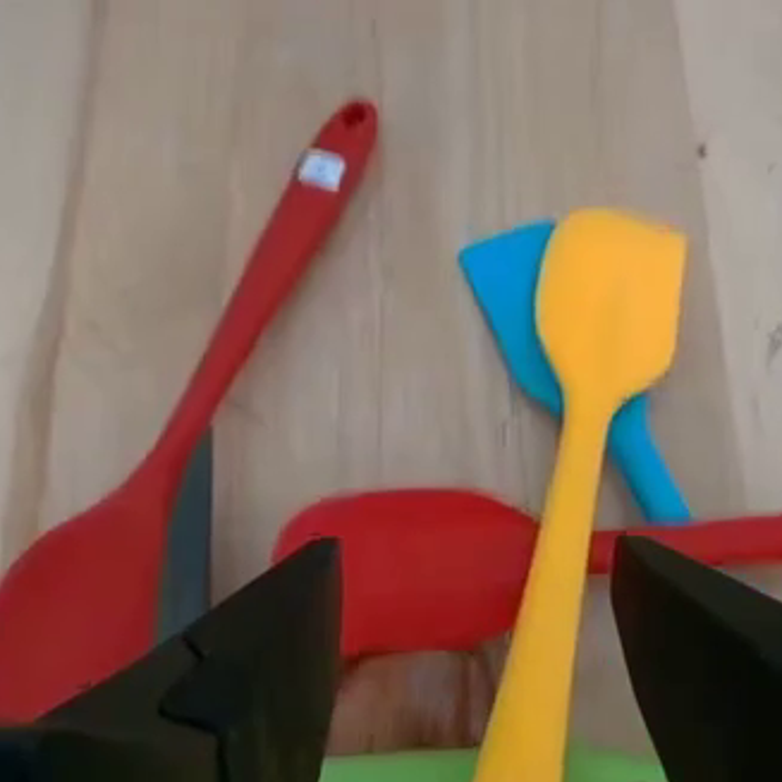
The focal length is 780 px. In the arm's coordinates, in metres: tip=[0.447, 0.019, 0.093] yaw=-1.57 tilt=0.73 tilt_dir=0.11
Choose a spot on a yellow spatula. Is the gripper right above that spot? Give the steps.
Yellow spatula: pixel (613, 266)
Where the gripper would land: (478, 629)
Gap right in the image ≈ 0.039 m
Gap up in the image ≈ 0.097 m
Image right, in the arm's axes = (cos(yaw), sin(yaw)) = (cos(-1.57), sin(-1.57)) = (0.001, -1.000)
Image up, in the arm's axes = (-sin(yaw), cos(yaw)) = (1.000, 0.001)
Move = gap right × image right + gap up × image up = 0.039 × (0.001, -1.000) + 0.097 × (1.000, 0.001) = (0.097, -0.039) m
Goal = tip + move = (0.447, 0.019) + (0.097, -0.039) = (0.544, -0.020) m
Length of the move = √(0.097² + (-0.039)²) = 0.105 m
Lined up (within 0.02 m)? 0.105 ≥ 0.02, so no
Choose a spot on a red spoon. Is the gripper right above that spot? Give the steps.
Red spoon: pixel (65, 625)
Where the gripper would land: (478, 629)
Gap right in the image ≈ -0.096 m
Gap up in the image ≈ 0.001 m
Image right, in the arm's axes = (cos(yaw), sin(yaw)) = (cos(-1.57), sin(-1.57)) = (0.001, -1.000)
Image up, in the arm's axes = (-sin(yaw), cos(yaw)) = (1.000, 0.001)
Move = gap right × image right + gap up × image up = -0.096 × (0.001, -1.000) + 0.001 × (1.000, 0.001) = (0.001, 0.096) m
Goal = tip + move = (0.447, 0.019) + (0.001, 0.096) = (0.448, 0.115) m
Length of the move = √(0.001² + 0.096²) = 0.096 m
Lined up (within 0.02 m)? 0.096 ≥ 0.02, so no
